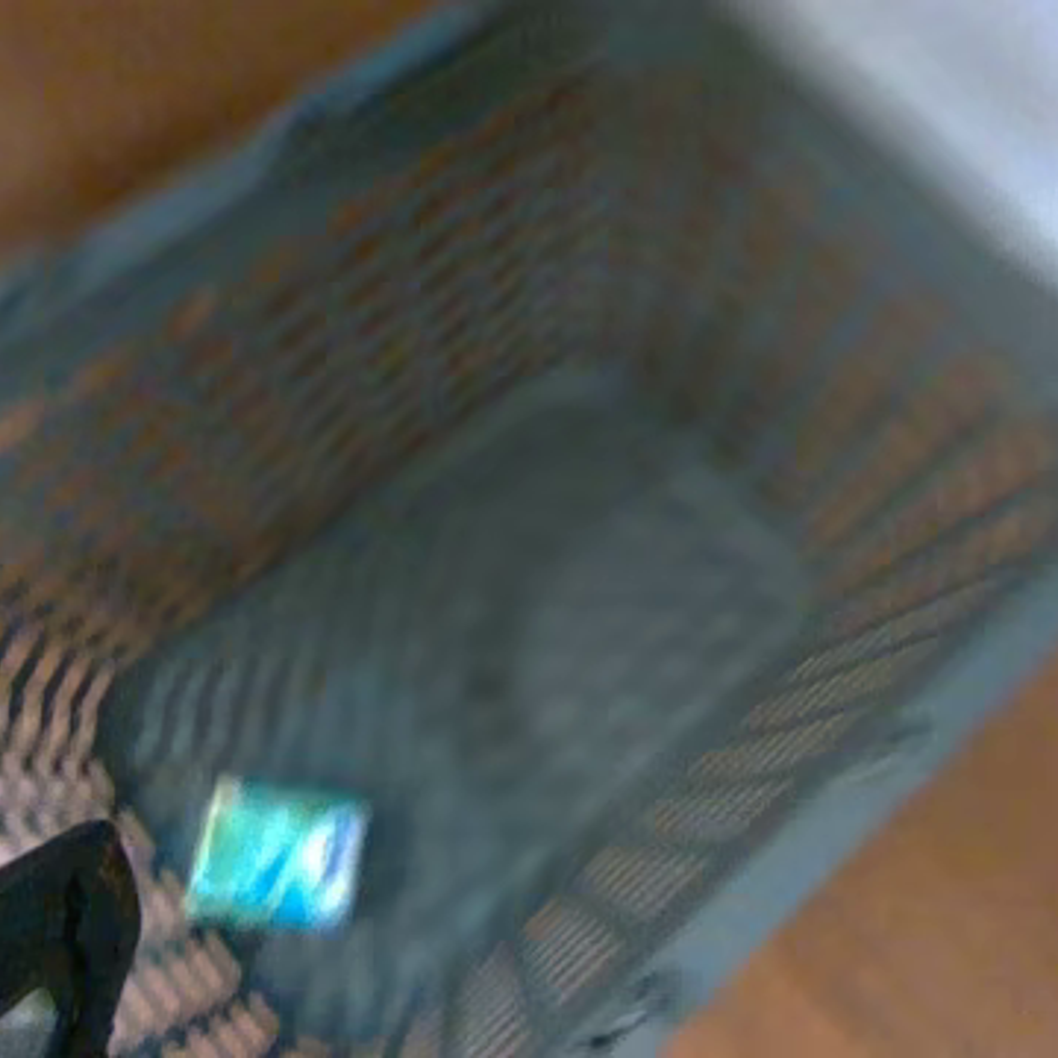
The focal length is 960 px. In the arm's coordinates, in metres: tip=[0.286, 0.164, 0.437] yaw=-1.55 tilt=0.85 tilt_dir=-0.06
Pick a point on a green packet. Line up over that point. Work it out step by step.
Green packet: pixel (286, 836)
Going straight down, the gripper lands at: (531, 912)
Error right in the image ~ -0.117 m
Error up in the image ~ 0.032 m
Image right, in the arm's axes = (cos(yaw), sin(yaw)) = (cos(-1.55), sin(-1.55)) = (0.021, -1.000)
Image up, in the arm's axes = (-sin(yaw), cos(yaw)) = (1.000, 0.021)
Move = error right * image right + error up * image up = -0.117 * (0.021, -1.000) + 0.032 * (1.000, 0.021) = (0.030, 0.118) m
Goal = tip + move = (0.286, 0.164) + (0.030, 0.118) = (0.316, 0.282) m
Length of the move = sqrt(0.030**2 + 0.118**2) = 0.122 m
Lined up to begin with (within 0.02 m)? 0.122 >= 0.02, so no
